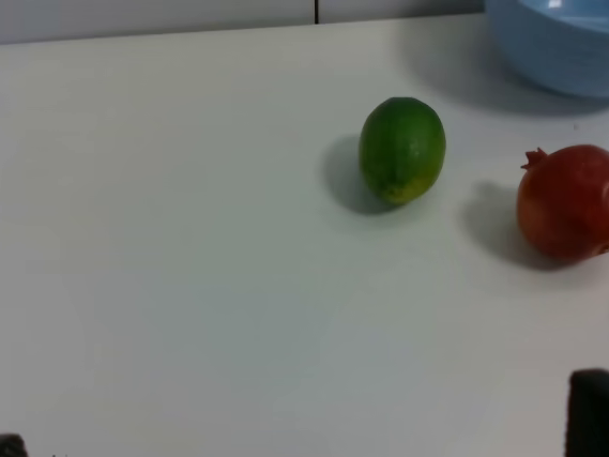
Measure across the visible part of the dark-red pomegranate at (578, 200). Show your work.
True size ~ 7.3 cm
Opposite edges: (573, 145), (584, 259)
Apparent size = sqrt((584 - 573)**2 + (259 - 145)**2) = 115 px
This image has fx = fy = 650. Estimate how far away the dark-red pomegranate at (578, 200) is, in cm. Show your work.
Depth = focal length * true size / apparent size = 650 * 7.3 / 115 = 41.3 cm
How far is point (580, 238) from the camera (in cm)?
40.0
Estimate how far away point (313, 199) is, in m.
0.491
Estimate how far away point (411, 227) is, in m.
0.471
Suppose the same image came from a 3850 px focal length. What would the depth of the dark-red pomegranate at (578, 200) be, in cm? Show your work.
Depth = focal length * true size / apparent size = 3850 * 7.3 / 115 = 244.4 cm
